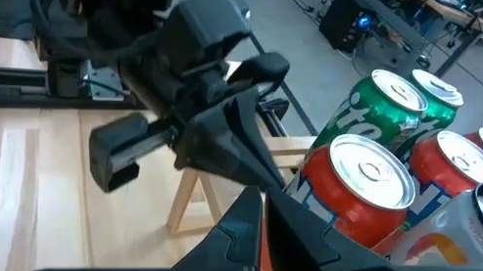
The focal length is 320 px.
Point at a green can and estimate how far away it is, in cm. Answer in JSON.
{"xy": [381, 111], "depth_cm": 26.0}
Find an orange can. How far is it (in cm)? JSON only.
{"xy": [351, 185], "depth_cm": 16.8}
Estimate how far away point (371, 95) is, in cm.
26.4
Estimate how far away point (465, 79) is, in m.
3.99
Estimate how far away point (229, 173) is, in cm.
23.7
